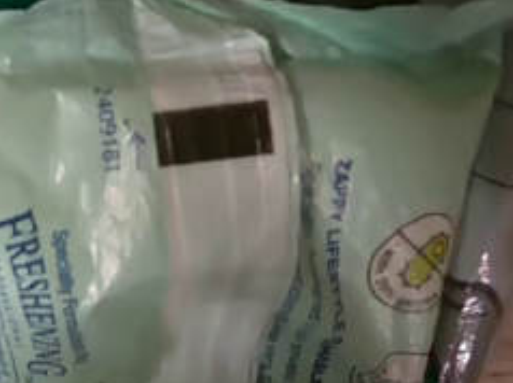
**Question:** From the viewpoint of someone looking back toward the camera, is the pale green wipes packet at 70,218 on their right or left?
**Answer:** right

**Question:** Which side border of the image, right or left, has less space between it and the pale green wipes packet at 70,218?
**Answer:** left

